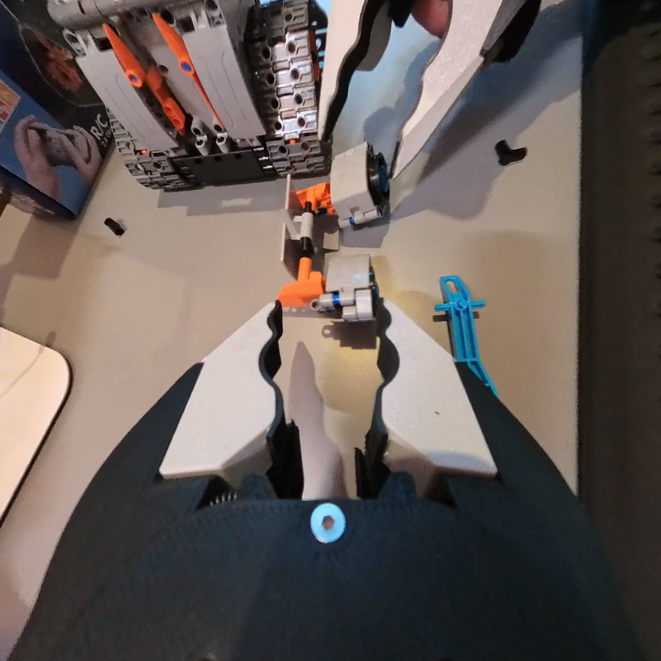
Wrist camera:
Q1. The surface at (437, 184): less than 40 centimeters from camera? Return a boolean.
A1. True

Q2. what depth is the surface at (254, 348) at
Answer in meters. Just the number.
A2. 0.098

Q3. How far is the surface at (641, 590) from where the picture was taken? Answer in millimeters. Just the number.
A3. 117

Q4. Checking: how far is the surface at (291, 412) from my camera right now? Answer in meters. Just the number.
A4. 0.179

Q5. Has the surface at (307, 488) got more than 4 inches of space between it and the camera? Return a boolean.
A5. True

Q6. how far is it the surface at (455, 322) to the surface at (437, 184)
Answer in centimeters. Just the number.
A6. 10.9

